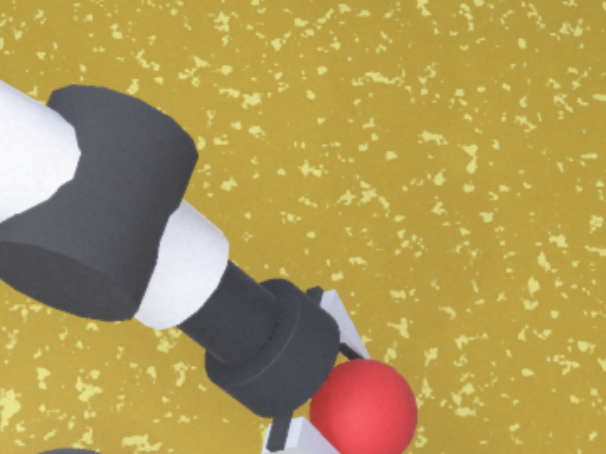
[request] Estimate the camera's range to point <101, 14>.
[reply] About 107.3 centimetres
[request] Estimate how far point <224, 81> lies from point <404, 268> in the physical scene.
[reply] About 18.8 centimetres
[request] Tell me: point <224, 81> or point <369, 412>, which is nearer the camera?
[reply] Point <369, 412>
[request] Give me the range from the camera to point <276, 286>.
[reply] About 83.1 centimetres
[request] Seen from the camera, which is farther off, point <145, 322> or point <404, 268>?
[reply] Point <404, 268>
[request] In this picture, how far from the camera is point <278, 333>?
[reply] About 80.4 centimetres
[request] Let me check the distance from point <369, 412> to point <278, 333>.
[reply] About 7.8 centimetres
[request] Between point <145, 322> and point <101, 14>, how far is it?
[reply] About 36.2 centimetres
